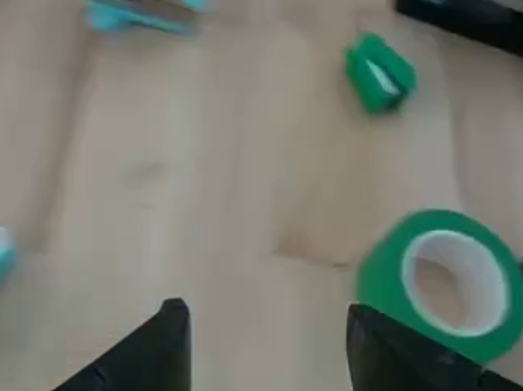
Which vertical direction in the image is the roll at pixel column 445, row 282 from the stapler at pixel column 501, row 13? Answer up or down. Answer: down
Should a helper move the roll at pixel column 445, row 282 left or right, as seen here, to put it in line with the gripper? Answer: left
Give the sideways direction in the photo in which the stapler at pixel column 501, row 13 must be moved to align with the gripper. Answer: left
